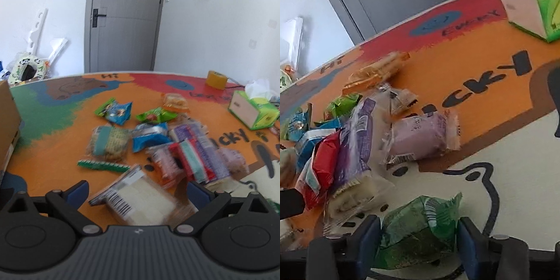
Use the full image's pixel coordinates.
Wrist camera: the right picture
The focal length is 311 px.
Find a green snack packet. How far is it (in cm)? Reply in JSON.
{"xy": [421, 229], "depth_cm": 12.1}
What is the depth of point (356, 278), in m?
0.09
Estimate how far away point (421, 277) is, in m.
0.16
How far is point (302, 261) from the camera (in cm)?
8.7
